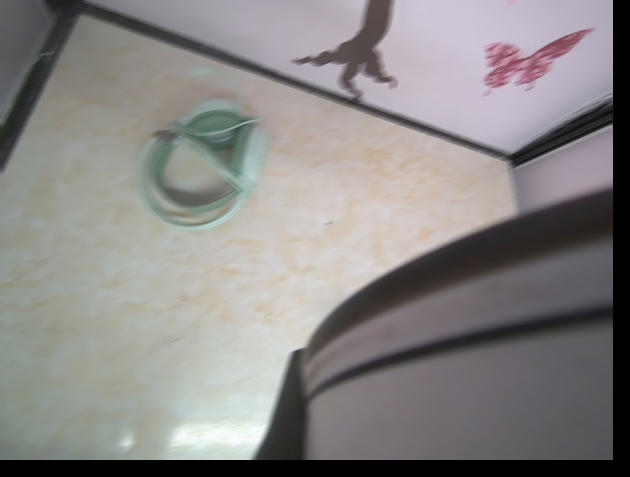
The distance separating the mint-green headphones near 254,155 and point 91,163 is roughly 0.273 m.
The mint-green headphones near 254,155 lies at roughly 0.422 m from the camera.
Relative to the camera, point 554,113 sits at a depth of 0.654 m.
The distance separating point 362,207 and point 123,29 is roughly 0.586 m.
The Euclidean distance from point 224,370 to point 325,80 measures 0.607 m.
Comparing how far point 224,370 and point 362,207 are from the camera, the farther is point 362,207.
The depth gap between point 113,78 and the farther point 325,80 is 0.140 m.
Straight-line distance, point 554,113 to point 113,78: 1.031 m.
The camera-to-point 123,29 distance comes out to 0.495 m.
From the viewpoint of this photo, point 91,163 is 0.432 m away.
